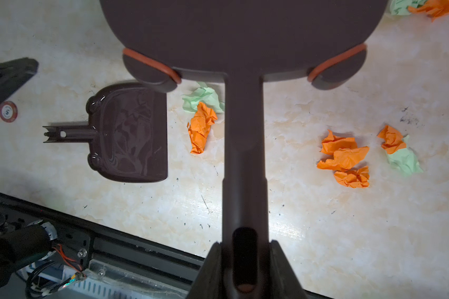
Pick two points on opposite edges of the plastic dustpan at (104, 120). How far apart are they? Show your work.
True size: about 15.5 cm
Edges: (104, 88), (106, 177)
Apparent size = sqrt((106 - 104)^2 + (177 - 88)^2) = 89 px
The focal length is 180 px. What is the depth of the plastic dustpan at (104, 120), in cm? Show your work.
Depth = focal length * true size / apparent size = 180 * 15.5 / 89 = 31.3 cm
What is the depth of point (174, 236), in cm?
32.6
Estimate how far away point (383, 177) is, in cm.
28.1
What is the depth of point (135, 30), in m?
0.09
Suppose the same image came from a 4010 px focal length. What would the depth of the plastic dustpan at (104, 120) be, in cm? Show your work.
Depth = focal length * true size / apparent size = 4010 * 15.5 / 89 = 698.4 cm
